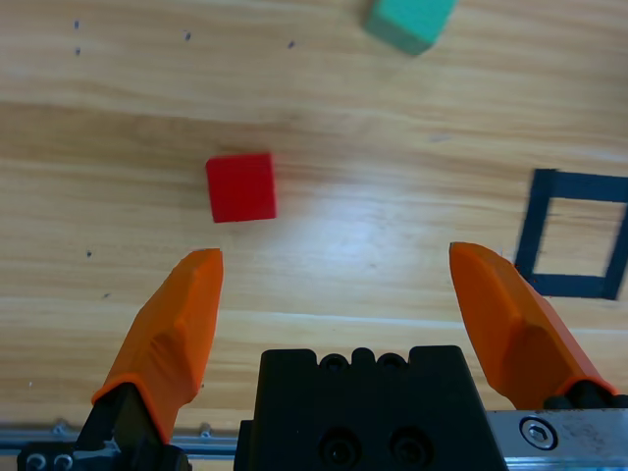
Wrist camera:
camera to the teal-green cube seen at [410, 25] distance pls
I need it in centimetres. Answer in a sentence.
The distance between the lens and the teal-green cube seen at [410, 25] is 22.0 centimetres.
How wide does the red cube seen at [240, 181] measure (centimetres)? Answer in a sentence.
Measured across, the red cube seen at [240, 181] comes to 4.1 centimetres.
In terms of depth, which comes first from the camera: the metal rail or the black tape square? Answer in a sentence.
From the camera's viewpoint, the closer of the metal rail and the black tape square is the metal rail.
Tell me the distance from the viewpoint to the red cube seen at [240, 181]. I need it in centimetres. Answer in a sentence.
The distance between the camera and the red cube seen at [240, 181] comes out to 23.7 centimetres.
